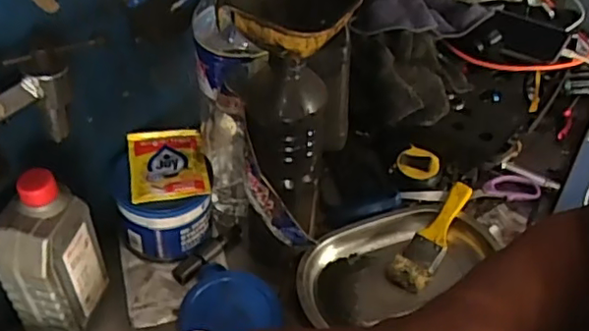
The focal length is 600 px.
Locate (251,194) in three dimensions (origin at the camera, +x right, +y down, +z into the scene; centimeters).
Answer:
(-4.1, 2.8, 56.9)

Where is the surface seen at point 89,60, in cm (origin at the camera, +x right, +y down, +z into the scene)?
(-18.6, -9.6, 54.6)

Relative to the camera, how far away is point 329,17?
50.1 centimetres

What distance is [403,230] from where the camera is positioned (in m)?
0.69

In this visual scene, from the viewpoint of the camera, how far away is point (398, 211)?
691mm

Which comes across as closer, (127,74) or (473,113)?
(127,74)

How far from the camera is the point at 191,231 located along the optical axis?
2.101ft

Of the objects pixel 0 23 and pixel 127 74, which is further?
pixel 127 74

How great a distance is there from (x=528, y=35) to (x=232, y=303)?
531 mm

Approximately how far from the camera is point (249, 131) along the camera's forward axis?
527 millimetres

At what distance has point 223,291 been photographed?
2.055 ft

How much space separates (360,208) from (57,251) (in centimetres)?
33.5

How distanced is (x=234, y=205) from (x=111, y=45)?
0.23 meters

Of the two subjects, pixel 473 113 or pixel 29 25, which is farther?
pixel 473 113

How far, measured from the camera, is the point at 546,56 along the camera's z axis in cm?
80.9

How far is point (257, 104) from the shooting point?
52.2 cm

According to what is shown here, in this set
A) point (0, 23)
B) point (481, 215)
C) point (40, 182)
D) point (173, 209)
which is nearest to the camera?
point (0, 23)

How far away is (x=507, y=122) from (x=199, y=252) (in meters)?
0.41

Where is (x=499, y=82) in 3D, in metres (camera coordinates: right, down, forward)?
(0.270, -0.110, 0.788)

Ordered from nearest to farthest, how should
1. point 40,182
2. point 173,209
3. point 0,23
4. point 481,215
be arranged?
point 0,23 → point 40,182 → point 173,209 → point 481,215

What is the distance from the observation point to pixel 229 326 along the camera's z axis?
2.003 ft

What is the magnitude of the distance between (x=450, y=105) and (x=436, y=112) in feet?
0.10

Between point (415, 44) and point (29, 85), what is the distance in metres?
0.49
